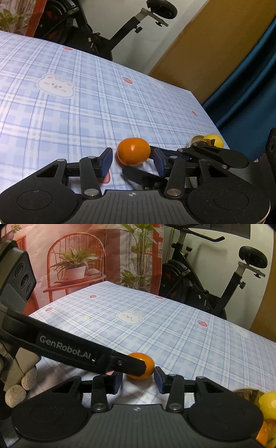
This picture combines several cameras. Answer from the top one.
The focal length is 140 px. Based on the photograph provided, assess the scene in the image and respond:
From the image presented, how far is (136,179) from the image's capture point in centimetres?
13.0

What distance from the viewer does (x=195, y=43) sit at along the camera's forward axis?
0.523 meters

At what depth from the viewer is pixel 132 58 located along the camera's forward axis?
3.886ft

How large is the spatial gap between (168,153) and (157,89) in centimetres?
28.3

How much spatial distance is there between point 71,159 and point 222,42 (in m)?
0.690

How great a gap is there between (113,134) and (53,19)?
1.038m

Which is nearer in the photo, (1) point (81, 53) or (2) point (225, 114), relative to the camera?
(1) point (81, 53)

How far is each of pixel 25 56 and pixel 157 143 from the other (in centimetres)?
30.5

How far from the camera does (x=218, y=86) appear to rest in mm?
625

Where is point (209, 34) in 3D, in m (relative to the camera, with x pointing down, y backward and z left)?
(-0.341, -0.485, -0.315)

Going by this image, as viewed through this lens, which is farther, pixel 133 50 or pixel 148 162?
pixel 133 50

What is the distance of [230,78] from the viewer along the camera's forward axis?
0.581 meters

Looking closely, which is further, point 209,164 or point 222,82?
point 222,82

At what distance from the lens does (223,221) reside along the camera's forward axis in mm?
34

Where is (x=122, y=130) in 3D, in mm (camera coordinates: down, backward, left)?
(28, -212, 23)

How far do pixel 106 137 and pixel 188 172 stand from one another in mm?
123

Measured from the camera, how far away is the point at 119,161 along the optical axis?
168mm

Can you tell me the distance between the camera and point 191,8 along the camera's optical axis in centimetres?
87.2

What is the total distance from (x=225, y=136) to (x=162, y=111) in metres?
0.432

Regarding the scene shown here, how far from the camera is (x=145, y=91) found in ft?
1.155

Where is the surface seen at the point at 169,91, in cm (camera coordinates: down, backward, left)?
(-7.2, -46.5, -10.7)

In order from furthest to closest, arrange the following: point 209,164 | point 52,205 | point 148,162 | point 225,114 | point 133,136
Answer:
point 225,114 → point 133,136 → point 148,162 → point 209,164 → point 52,205

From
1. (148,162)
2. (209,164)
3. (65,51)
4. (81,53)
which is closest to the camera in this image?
(209,164)
